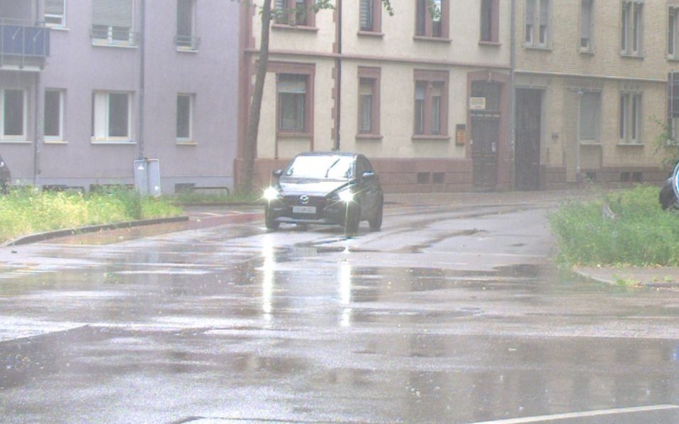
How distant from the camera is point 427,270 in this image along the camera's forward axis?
27716 mm

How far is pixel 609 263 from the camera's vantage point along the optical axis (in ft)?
106

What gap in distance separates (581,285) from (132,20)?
138ft

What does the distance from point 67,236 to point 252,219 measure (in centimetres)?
3487

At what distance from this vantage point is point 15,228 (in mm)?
35536

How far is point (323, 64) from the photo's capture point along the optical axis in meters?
75.6

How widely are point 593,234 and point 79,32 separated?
35.4 meters

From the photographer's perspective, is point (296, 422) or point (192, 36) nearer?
point (296, 422)

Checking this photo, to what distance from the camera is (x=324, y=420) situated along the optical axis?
1254 cm

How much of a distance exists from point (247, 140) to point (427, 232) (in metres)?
45.0

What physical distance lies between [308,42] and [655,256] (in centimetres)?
4320

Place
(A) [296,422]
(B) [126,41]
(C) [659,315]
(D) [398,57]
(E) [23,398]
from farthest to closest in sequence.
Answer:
(D) [398,57] → (B) [126,41] → (E) [23,398] → (C) [659,315] → (A) [296,422]

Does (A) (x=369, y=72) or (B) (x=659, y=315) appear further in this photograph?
(A) (x=369, y=72)

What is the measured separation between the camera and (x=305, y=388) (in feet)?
45.1

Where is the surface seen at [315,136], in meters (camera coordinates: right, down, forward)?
(-0.77, -2.31, 75.34)

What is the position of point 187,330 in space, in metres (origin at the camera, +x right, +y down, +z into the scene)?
(-1.13, 0.87, 18.10)

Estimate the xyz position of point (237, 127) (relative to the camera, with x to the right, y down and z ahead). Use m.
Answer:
(-3.01, -2.49, 72.22)

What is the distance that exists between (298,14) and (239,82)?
200 inches

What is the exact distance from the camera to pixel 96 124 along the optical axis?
219 feet

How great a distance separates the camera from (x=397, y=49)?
7920 centimetres

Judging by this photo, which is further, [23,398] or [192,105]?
[192,105]

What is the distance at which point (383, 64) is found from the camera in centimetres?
7860

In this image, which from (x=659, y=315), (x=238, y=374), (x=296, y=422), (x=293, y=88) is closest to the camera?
(x=296, y=422)
